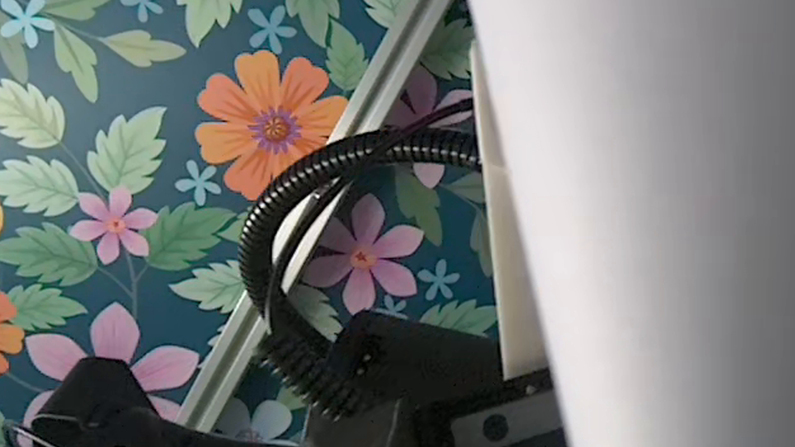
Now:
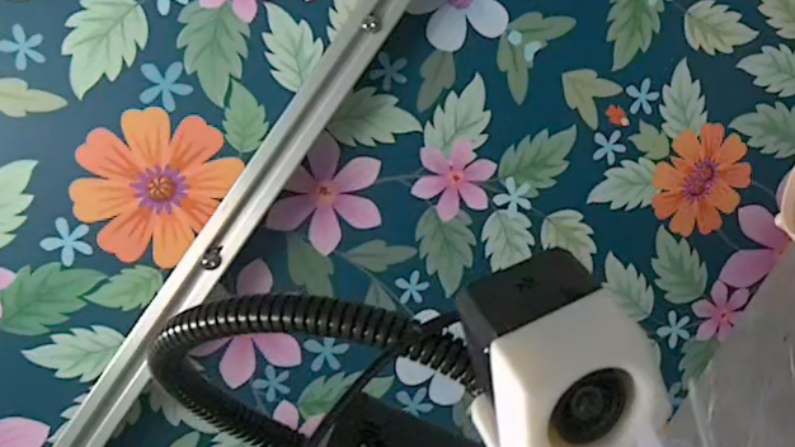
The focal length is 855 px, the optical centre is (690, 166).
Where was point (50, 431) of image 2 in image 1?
[199, 358]
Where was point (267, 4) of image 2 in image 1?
out of view
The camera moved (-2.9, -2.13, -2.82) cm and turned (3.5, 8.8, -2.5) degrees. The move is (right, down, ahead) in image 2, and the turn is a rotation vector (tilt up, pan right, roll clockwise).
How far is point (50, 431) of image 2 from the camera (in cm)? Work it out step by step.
Match in image 1: (199, 358)
Lens distortion: small, but non-square pixels can throw off triangulation
Depth ~ 68.0 cm
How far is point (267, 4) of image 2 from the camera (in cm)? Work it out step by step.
Match in image 1: out of view, so can't triangulate
Depth ~ 66.0 cm
